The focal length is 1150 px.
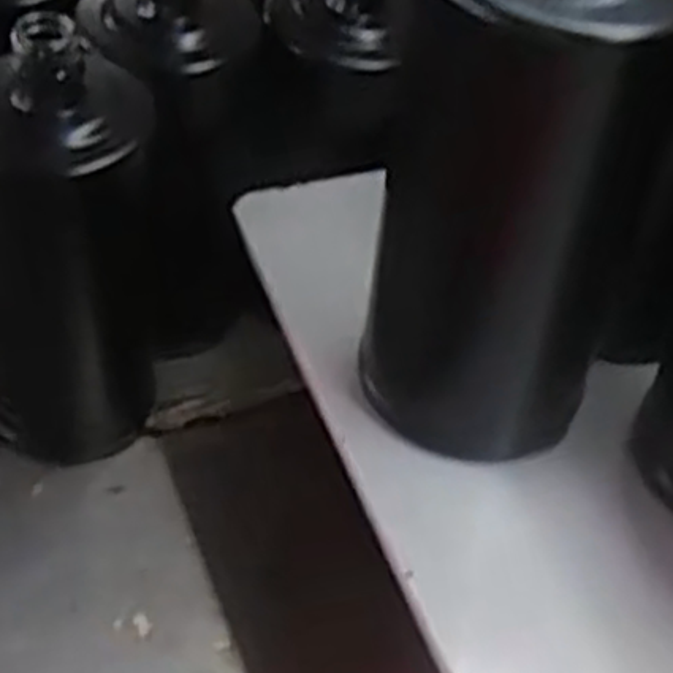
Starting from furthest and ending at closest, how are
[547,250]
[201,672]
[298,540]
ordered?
[298,540]
[201,672]
[547,250]

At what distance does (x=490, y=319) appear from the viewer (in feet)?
1.284

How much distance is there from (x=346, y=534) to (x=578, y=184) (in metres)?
0.198

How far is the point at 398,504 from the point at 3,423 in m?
0.217

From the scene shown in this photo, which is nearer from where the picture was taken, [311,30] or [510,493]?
[510,493]

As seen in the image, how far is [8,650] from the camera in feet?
1.483

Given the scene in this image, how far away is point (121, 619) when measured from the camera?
18.27 inches

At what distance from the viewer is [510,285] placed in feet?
1.272

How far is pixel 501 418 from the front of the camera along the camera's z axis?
1.311ft

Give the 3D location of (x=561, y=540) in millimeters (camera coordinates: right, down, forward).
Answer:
(77, 70, 397)

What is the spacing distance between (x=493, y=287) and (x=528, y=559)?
0.313 feet

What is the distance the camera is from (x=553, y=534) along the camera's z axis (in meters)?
0.397

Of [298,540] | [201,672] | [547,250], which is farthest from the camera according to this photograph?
[298,540]

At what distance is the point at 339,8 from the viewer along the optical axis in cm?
48.9

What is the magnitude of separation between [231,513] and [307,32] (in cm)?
21.3

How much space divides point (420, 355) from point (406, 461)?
39 millimetres

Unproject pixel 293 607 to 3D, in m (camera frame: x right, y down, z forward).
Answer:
(-0.018, 0.113, 0.477)

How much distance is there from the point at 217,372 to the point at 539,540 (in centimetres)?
22.2

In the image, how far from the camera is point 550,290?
380 millimetres

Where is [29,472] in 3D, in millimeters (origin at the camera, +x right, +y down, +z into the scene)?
(-138, 61, 514)

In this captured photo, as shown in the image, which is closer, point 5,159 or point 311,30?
point 5,159

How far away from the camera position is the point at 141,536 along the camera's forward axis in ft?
1.645

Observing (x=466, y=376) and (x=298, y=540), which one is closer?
(x=466, y=376)
